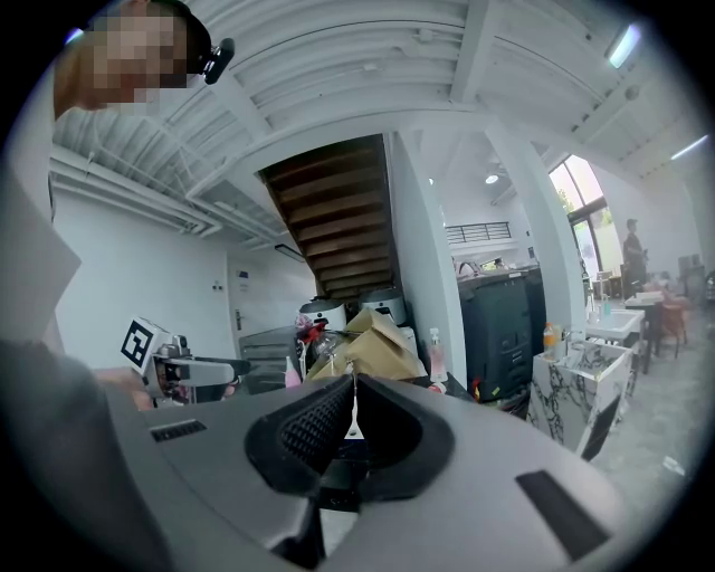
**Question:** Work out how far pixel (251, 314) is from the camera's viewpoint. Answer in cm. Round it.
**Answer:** around 269 centimeters

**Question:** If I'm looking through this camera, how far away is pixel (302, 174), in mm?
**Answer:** around 1520 millimeters

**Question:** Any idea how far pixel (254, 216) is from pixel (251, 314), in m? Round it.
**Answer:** around 1.67 meters

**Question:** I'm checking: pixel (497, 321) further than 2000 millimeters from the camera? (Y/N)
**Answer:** N

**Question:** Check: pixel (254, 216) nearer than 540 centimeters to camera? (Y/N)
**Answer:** Y

